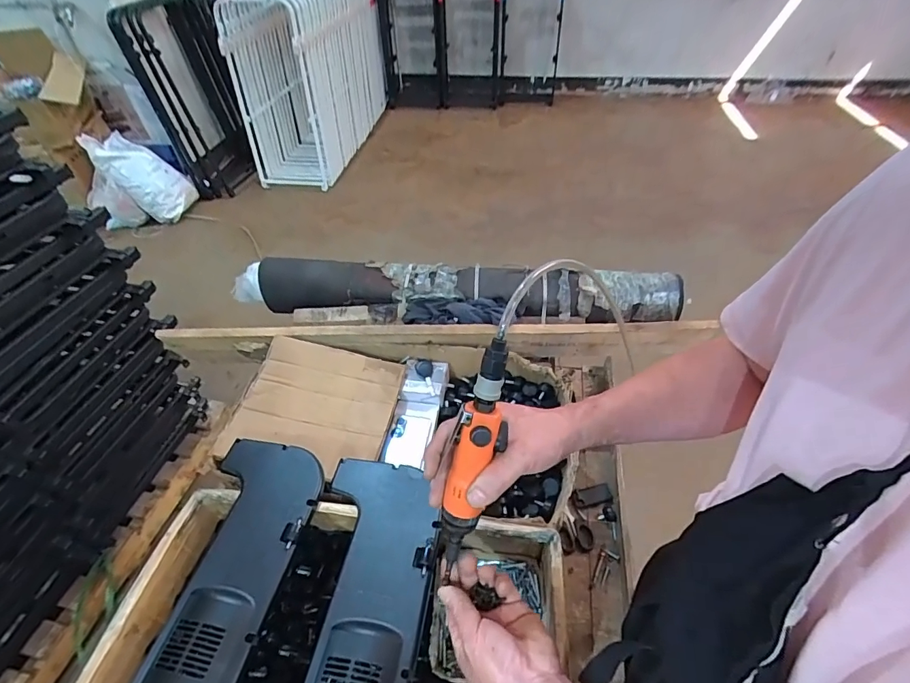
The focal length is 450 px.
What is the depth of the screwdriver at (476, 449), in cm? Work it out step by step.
Edge pixels: (506, 343), (441, 575)
Real span across the view ≈ 23.5 cm
Apparent span = √((506 - 441)² + (575 - 343)²) = 241 px
Depth = focal length · real span / apparent span = 450 · 23.5 / 241 = 43.9 cm
